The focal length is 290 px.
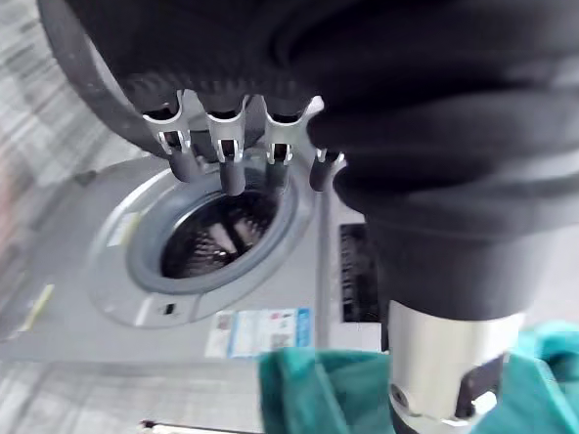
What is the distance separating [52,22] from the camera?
0.52 metres

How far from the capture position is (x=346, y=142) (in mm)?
62

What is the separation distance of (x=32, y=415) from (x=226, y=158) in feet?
2.45

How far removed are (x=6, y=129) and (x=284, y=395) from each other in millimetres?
801

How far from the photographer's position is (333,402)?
0.12 meters

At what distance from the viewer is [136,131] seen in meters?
0.66

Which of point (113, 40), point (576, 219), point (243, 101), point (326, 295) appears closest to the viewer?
point (576, 219)

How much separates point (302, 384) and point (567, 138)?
0.12 m

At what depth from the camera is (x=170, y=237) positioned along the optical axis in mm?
585

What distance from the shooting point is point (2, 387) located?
1.730 feet

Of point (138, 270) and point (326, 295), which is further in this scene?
point (138, 270)

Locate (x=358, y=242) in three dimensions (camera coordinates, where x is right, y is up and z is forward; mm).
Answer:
(88, -33, 374)

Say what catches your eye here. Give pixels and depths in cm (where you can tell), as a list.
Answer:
- white-and-blue sticker [253,331]: 35.0 cm
- open drum [219,241]

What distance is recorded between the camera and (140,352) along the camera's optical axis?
38.5cm

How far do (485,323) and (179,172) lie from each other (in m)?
0.16

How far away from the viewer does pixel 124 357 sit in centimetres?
38.8

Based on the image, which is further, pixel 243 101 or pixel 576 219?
pixel 243 101

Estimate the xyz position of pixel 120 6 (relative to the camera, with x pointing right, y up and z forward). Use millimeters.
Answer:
(-35, 43, 63)
